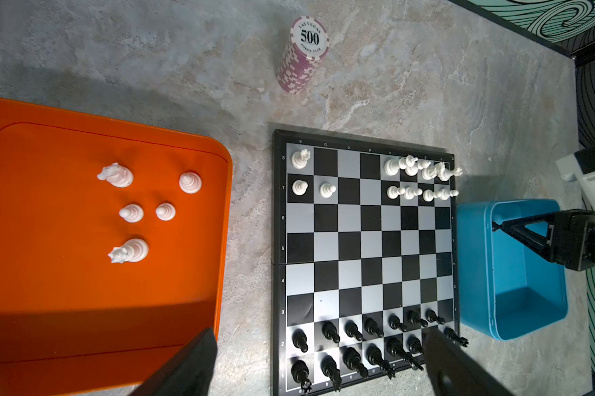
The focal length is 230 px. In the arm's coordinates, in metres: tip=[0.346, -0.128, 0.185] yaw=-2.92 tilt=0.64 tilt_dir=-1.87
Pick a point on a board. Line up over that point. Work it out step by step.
Board: pixel (365, 245)
Going straight down, the gripper lands at: (262, 268)
Offset right in the picture ≈ 0.126 m
Offset up in the picture ≈ 0.021 m
Picture right, in the arm's axes = (cos(yaw), sin(yaw)) = (cos(-2.92), sin(-2.92)) = (-0.976, -0.220)
Picture up, in the arm's axes = (-sin(yaw), cos(yaw)) = (0.220, -0.976)
Move = offset right * picture right + offset up * picture up = 0.126 * (-0.976, -0.220) + 0.021 * (0.220, -0.976) = (-0.118, -0.048) m
New position = tip + move = (0.346, -0.128) + (-0.118, -0.048) = (0.228, -0.176) m
Length of the move = sqrt((-0.118)^2 + (-0.048)^2) = 0.127 m
Lined up already (within 0.02 m)? 0.127 >= 0.02, so no
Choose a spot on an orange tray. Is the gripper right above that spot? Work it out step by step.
Orange tray: pixel (52, 316)
Going straight down, the gripper lands at: (262, 268)
Offset right in the picture ≈ -0.174 m
Offset up in the picture ≈ -0.025 m
Picture right, in the arm's axes = (cos(yaw), sin(yaw)) = (cos(-2.92), sin(-2.92)) = (-0.976, -0.220)
Picture up, in the arm's axes = (-sin(yaw), cos(yaw)) = (0.220, -0.976)
Move = offset right * picture right + offset up * picture up = -0.174 * (-0.976, -0.220) + (-0.025) * (0.220, -0.976) = (0.164, 0.063) m
New position = tip + move = (0.346, -0.128) + (0.164, 0.063) = (0.510, -0.065) m
Length of the move = sqrt(0.164^2 + 0.063^2) = 0.176 m
Lined up (within 0.02 m)? 0.176 >= 0.02, so no
